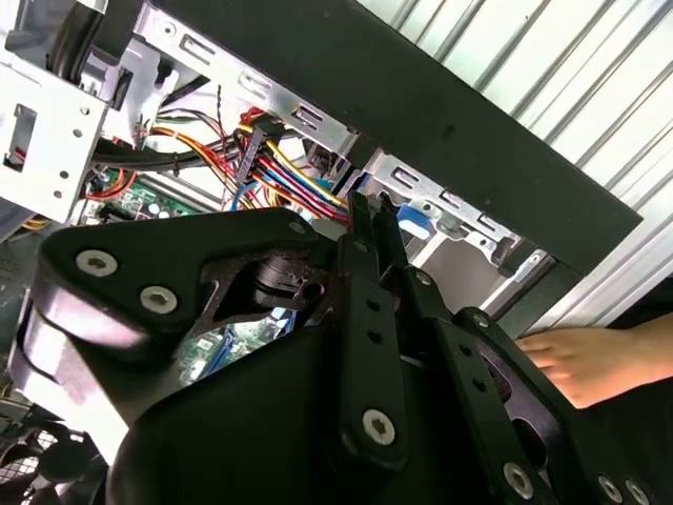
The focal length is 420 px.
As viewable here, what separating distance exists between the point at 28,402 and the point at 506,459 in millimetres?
451

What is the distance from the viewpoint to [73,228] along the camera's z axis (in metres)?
0.075

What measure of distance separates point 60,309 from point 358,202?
0.350ft

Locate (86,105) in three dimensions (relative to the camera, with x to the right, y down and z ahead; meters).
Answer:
(-0.094, -0.055, 0.156)

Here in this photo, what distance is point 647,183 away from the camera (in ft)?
1.216

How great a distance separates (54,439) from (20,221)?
10.17 inches

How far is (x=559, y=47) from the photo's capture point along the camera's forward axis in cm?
30.9

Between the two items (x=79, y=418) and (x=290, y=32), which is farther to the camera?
(x=290, y=32)

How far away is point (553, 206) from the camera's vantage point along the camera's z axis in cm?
17.8

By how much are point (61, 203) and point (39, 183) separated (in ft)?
0.036

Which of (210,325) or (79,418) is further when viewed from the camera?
(210,325)

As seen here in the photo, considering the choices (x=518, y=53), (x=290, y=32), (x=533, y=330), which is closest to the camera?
(x=290, y=32)

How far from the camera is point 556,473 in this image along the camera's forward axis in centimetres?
8.7

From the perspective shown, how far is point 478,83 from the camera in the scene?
1.050 feet

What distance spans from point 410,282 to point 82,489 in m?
0.377

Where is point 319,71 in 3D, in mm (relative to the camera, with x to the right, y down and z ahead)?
(-6, -63, 145)

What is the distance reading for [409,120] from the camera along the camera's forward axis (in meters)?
0.156

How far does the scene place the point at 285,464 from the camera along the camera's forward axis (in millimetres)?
61

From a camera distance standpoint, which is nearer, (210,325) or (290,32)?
(210,325)

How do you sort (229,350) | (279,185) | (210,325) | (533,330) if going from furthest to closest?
1. (533,330)
2. (229,350)
3. (279,185)
4. (210,325)

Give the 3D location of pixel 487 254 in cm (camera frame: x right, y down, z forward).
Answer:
(7.7, 0.2, 20.9)

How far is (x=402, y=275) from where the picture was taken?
132 mm

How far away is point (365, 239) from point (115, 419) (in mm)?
87
